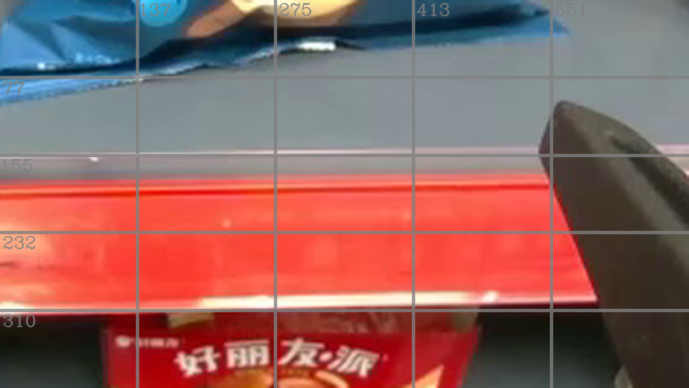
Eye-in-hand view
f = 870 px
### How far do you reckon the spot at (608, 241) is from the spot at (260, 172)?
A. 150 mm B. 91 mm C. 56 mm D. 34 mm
A

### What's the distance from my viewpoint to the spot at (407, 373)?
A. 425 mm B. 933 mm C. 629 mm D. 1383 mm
C

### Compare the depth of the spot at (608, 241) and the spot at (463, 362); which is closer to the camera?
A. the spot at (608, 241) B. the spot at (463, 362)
A

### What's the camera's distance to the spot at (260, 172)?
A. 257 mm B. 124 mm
A

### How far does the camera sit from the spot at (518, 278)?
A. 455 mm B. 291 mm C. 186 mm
B

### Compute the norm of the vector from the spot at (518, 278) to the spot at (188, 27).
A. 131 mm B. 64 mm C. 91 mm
A

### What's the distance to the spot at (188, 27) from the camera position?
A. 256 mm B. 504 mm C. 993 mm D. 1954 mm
A

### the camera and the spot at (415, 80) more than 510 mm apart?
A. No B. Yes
A

